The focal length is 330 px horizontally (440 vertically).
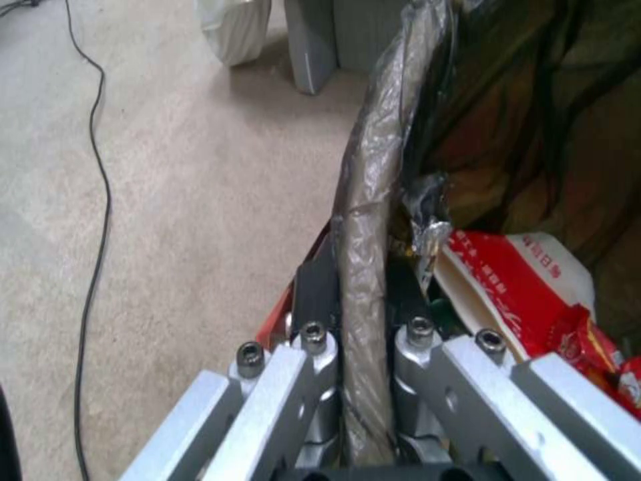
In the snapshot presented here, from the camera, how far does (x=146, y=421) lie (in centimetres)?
36.9

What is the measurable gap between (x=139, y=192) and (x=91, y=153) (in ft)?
0.509

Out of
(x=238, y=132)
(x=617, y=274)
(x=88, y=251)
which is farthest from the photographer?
(x=238, y=132)

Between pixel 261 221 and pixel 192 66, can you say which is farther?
pixel 192 66

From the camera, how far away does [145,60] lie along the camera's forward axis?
2.526ft

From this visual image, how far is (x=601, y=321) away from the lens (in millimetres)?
265

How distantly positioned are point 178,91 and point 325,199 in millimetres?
406

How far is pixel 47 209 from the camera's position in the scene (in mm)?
549

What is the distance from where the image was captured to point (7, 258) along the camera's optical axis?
503 millimetres

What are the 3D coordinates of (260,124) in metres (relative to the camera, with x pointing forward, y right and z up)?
(0.613, -0.110, 0.171)

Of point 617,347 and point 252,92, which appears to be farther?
point 252,92

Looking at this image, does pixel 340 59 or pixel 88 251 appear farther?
pixel 340 59

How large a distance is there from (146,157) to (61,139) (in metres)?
0.212

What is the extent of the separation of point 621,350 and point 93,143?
31.53 inches

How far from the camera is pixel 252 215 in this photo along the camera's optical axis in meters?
0.510

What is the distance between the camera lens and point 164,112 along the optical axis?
0.655 m

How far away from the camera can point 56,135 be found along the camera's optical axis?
2.141 ft

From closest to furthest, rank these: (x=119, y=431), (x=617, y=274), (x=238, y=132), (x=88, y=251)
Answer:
1. (x=617, y=274)
2. (x=119, y=431)
3. (x=88, y=251)
4. (x=238, y=132)

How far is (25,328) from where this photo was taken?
1.438ft

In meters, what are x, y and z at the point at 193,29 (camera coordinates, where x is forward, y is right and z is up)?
(0.831, -0.324, 0.420)

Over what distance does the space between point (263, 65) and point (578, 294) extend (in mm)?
636

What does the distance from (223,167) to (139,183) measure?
0.484 ft

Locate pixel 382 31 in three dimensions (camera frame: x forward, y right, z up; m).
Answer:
(0.578, 0.114, 0.288)
